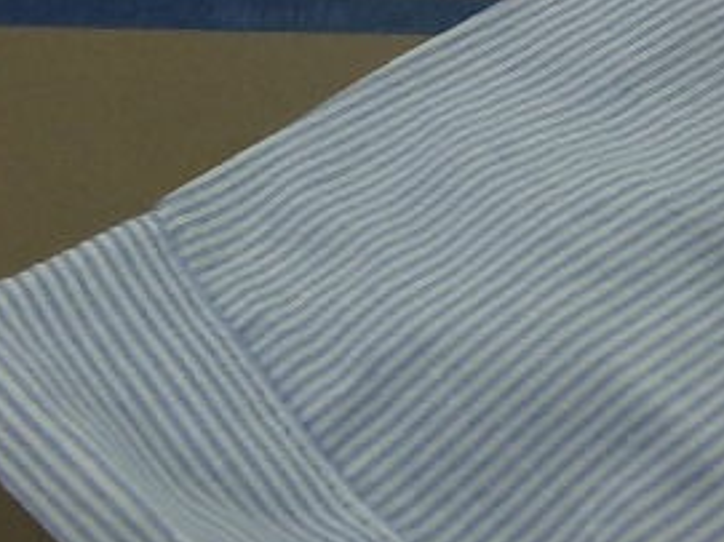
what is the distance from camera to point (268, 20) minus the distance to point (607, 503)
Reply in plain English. 3.8 centimeters behind.
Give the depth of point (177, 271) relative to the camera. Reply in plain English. That's 19.2 centimeters.
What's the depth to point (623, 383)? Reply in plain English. Approximately 19.3 centimeters.
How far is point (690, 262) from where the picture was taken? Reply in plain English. Close to 20.7 centimeters.
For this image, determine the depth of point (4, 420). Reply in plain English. About 17.5 centimeters.
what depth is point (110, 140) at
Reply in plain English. I'd estimate 20.5 centimeters.
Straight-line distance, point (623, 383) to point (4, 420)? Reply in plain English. Somewhere around 9.2 centimeters.
